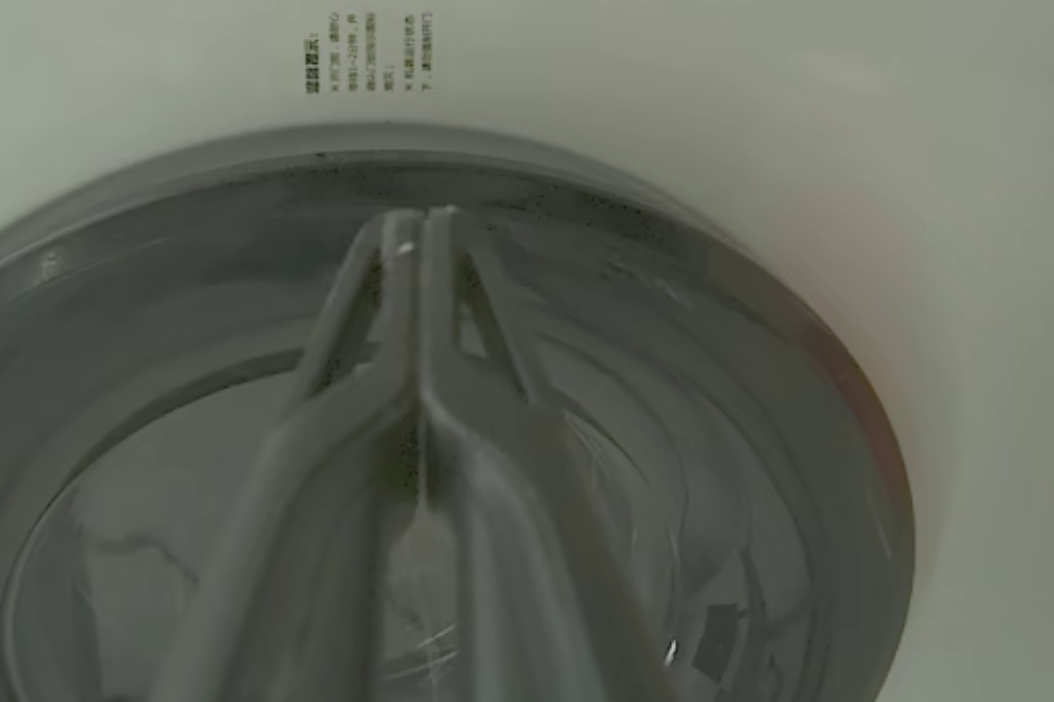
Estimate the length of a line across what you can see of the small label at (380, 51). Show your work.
Actual size ≈ 5.1 cm
Edges: (298, 51), (437, 51)
Apparent size = 437 - 298 = 139 px
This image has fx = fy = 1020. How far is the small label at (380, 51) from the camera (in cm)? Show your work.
Depth = focal length · actual size / apparent size = 1020 · 5.1 / 139 = 37.4 cm
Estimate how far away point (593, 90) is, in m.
0.393
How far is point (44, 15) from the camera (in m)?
0.361
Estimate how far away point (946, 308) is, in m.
0.447
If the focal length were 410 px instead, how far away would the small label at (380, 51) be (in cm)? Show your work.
Depth = focal length · actual size / apparent size = 410 · 5.1 / 139 = 15.0 cm
